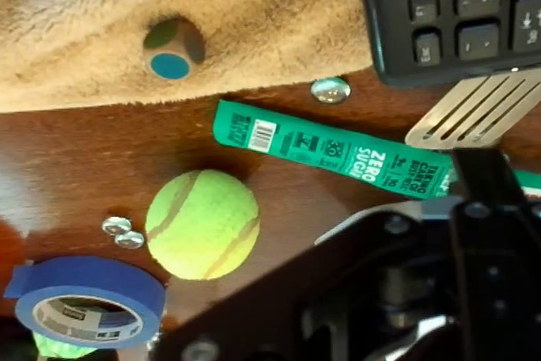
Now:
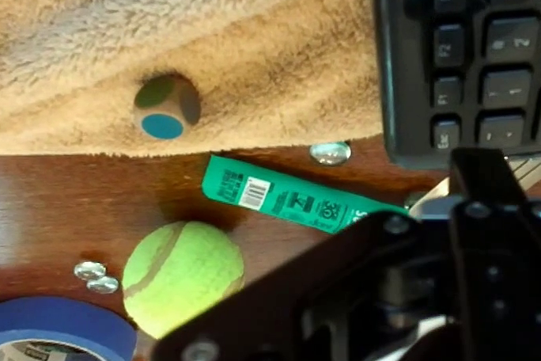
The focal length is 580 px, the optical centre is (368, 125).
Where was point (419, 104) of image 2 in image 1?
[400, 18]
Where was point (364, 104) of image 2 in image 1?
[355, 35]
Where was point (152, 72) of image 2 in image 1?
[157, 16]
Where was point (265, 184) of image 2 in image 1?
[271, 126]
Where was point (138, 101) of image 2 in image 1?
[146, 45]
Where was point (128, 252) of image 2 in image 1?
[149, 203]
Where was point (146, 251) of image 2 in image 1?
[164, 201]
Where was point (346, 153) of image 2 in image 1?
[345, 90]
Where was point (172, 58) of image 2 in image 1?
[174, 1]
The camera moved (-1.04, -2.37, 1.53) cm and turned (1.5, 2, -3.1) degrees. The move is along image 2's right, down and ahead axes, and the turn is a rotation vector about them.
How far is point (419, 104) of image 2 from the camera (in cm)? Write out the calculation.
In image 1: (400, 18)
Lens distortion: small
Corrected for the turn = (400, 18) rotated by (-1.5, -2, 3.1) degrees = (385, 35)
Disparity in y = 35 − 104 = -69 px
Pixels from centre = 35 − 125 = -90 px
Depth = (focal length × move down − pixels from centre × move ahead) / disparity = (580 × (-2.37) − (-90) × 1.53) / (-69) = (-1374.6 − (-137.7)) / (-69) = -1236.9 / (-69) = 17.9 cm
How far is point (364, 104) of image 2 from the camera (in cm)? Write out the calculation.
In image 1: (355, 35)
Lens distortion: small
Corrected for the turn = (355, 35) rotated by (-1.5, -2, 3.1) degrees = (339, 49)
Disparity in y = 49 − 104 = -55 px
Pixels from centre = 49 − 125 = -76 px
Depth = (focal length × move down − pixels from centre × move ahead) / disparity = (580 × (-2.37) − (-76) × 1.53) / (-55) = (-1374.6 − (-116.28)) / (-55) = -1258.32 / (-55) = 22.9 cm
